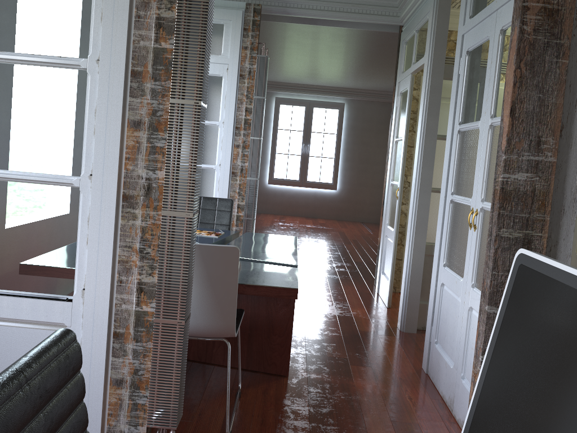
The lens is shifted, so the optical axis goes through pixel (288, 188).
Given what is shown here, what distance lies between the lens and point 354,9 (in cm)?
508

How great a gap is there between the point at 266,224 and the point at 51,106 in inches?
312

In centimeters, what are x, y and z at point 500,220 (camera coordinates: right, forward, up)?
(72, 170, -11)

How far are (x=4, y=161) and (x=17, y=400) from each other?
4.86 feet

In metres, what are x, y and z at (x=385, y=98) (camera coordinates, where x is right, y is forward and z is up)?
(2.20, 11.28, 2.03)

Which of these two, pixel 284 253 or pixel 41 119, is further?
pixel 284 253

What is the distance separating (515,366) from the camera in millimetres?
669

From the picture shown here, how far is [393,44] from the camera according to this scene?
6.85 meters

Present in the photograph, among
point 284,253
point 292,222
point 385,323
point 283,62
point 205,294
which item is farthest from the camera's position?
point 292,222

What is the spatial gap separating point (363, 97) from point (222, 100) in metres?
6.90

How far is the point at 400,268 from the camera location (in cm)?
531

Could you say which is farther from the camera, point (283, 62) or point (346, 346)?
point (283, 62)

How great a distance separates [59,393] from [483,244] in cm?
226

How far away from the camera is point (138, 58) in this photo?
1780mm

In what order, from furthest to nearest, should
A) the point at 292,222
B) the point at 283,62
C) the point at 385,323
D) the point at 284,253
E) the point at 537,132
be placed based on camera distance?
the point at 292,222
the point at 283,62
the point at 385,323
the point at 284,253
the point at 537,132

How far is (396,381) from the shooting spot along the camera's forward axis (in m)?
3.10

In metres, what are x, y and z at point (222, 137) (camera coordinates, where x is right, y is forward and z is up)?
(-0.65, 4.92, 0.51)

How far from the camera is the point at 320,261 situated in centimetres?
660

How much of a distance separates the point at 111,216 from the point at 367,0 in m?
4.03

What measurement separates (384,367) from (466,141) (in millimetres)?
1557

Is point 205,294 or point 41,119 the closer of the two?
point 41,119

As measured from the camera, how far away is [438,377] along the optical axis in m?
3.03

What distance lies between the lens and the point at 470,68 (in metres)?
2.98
